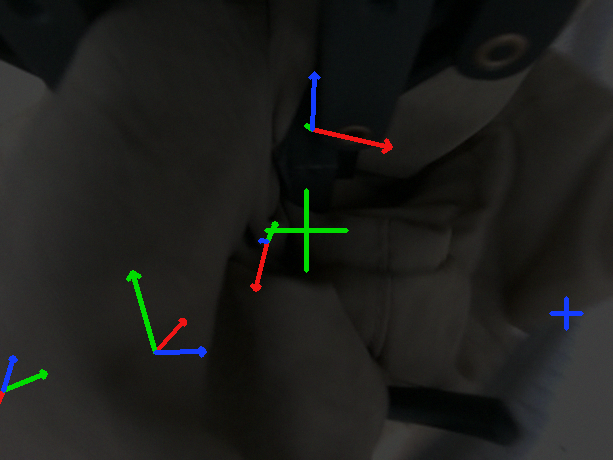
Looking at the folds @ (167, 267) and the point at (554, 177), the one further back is the point at (554, 177).
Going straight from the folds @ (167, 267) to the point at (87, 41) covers 3.2 cm.
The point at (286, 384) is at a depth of 7.3 cm.
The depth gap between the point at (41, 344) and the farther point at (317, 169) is 3.4 cm.
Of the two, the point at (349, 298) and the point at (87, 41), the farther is the point at (349, 298).
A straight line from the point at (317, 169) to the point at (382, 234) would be 2.0 cm long.
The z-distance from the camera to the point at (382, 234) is 9.0 cm.
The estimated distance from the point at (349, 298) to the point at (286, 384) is 2.3 cm.
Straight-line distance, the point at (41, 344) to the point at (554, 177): 11.4 cm.
